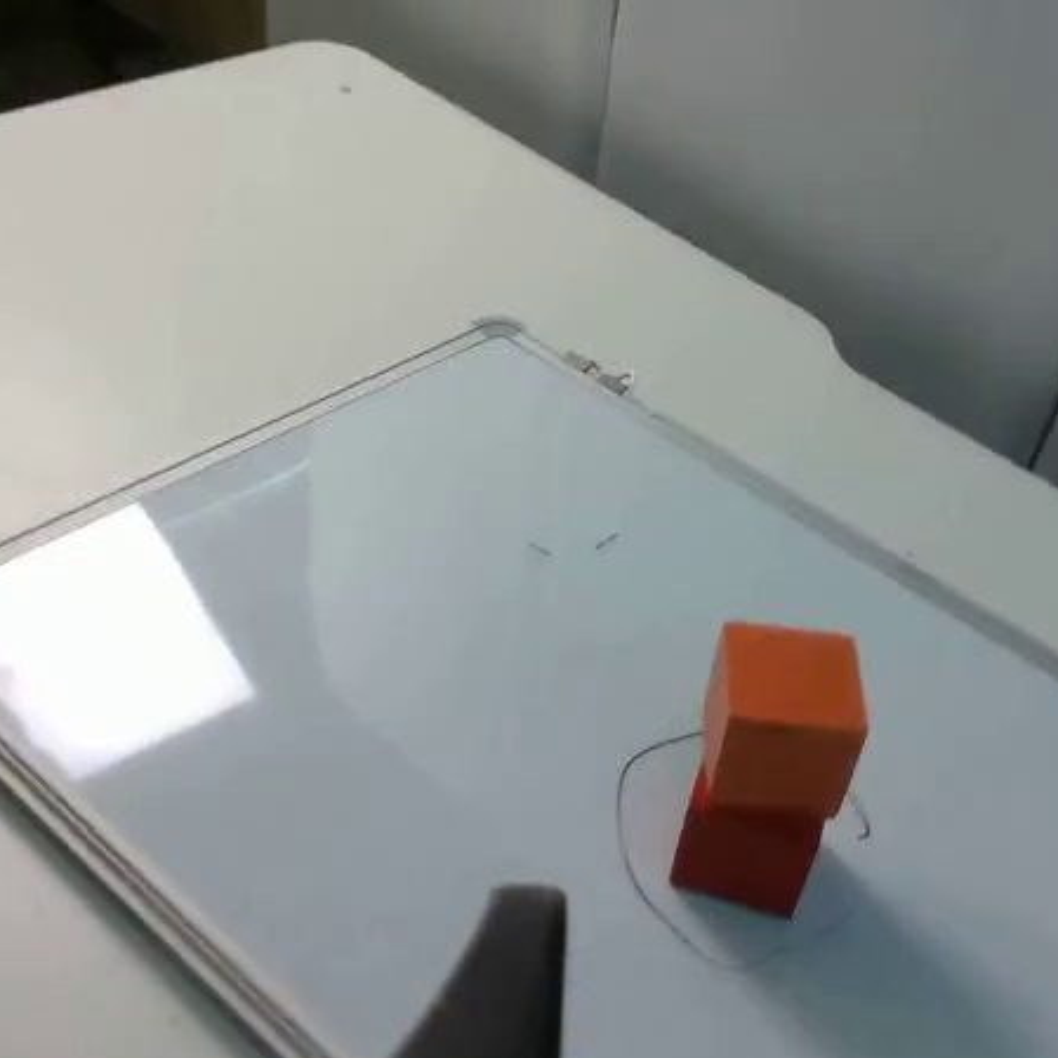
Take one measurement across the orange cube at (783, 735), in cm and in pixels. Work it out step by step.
Physical size ~ 6.4 cm
Endpoints: (776, 809), (794, 631)
Size in the image = sqrt((794 - 776)**2 + (809 - 631)**2) = 179 px
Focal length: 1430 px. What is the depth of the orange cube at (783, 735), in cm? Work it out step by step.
Depth = focal length * physical size / size in the image = 1430 * 6.4 / 179 = 51.1 cm
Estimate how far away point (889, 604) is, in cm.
69.9
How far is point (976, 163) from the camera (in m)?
0.825
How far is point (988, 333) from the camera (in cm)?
86.9
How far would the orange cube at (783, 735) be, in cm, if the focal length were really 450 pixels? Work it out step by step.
Depth = focal length * physical size / size in the image = 450 * 6.4 / 179 = 16.1 cm
